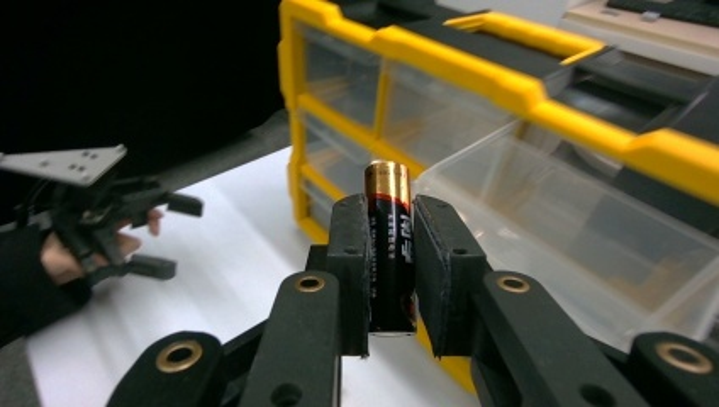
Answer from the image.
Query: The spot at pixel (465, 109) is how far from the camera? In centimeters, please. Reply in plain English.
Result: The z-distance from the camera to the spot at pixel (465, 109) is 24.8cm.
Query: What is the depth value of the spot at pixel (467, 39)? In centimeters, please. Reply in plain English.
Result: Looking through the camera, the spot at pixel (467, 39) is about 27.5cm away.
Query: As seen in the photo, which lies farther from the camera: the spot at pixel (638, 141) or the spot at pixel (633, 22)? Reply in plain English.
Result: Measured from the camera, the farther of the spot at pixel (638, 141) and the spot at pixel (633, 22) is the spot at pixel (633, 22).
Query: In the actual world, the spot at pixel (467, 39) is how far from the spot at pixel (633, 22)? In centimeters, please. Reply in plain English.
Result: Measured in 3D, the distance from the spot at pixel (467, 39) to the spot at pixel (633, 22) is 120.6cm.
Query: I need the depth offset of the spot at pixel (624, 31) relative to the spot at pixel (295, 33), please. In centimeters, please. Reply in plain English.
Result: Compared with the spot at pixel (295, 33), the spot at pixel (624, 31) is farther from the lens by 73.3cm.
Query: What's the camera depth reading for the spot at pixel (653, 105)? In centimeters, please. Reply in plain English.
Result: Looking through the camera, the spot at pixel (653, 105) is about 22.4cm away.
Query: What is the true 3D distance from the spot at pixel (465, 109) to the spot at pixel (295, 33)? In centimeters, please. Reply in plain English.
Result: The segment joining the spot at pixel (465, 109) and the spot at pixel (295, 33) has a length of 20.1cm.
